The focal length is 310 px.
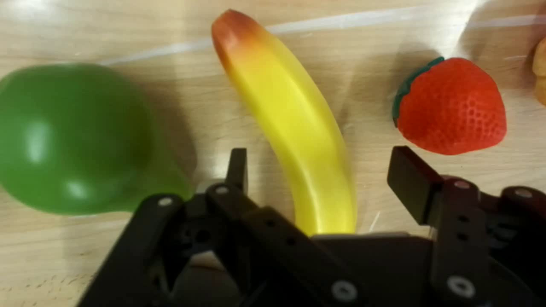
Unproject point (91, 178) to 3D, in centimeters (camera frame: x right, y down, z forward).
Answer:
(-7.3, 1.0, 12.5)

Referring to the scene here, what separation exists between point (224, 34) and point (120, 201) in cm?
8.6

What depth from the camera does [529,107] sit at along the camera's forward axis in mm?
178

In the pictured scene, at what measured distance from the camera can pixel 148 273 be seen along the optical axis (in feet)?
0.258

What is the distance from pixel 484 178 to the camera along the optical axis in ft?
0.647

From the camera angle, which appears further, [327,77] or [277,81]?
[327,77]

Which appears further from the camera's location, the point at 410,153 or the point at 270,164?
the point at 270,164

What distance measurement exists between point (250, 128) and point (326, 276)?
12.0 centimetres

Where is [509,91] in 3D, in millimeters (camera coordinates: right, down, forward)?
(131, -35, 174)

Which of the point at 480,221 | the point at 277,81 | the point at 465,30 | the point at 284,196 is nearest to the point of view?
the point at 480,221

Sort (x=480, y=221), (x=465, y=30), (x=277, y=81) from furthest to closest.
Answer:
1. (x=465, y=30)
2. (x=277, y=81)
3. (x=480, y=221)

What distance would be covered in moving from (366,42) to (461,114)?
0.190 ft

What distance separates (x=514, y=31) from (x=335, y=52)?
0.092 m

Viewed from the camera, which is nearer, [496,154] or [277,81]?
[277,81]

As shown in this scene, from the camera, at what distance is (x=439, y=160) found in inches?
7.57

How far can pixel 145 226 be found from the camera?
9.6 centimetres

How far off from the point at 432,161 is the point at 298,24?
116 mm

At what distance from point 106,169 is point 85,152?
0.010 m

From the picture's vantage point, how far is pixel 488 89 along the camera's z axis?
137mm

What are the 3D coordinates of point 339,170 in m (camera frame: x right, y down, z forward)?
(0.030, 0.007, 0.144)

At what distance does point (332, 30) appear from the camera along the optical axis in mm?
159

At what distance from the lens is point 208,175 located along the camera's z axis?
192mm

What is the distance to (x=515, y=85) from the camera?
0.173 meters
